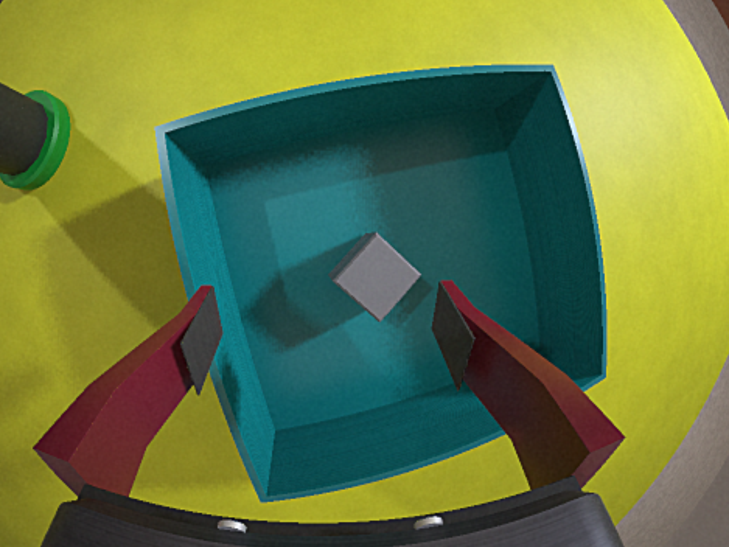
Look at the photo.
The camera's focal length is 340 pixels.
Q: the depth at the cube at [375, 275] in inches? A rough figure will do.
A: 8 inches
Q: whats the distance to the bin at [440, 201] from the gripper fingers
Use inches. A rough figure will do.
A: 6 inches
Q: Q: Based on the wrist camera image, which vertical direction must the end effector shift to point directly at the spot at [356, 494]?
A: down
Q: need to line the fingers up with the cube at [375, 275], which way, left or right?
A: right
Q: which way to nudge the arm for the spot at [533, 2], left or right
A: right
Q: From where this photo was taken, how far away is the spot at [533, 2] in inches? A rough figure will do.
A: 10 inches
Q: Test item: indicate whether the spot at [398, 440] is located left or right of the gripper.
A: right
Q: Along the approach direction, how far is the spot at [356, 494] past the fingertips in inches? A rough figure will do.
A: 1 inch
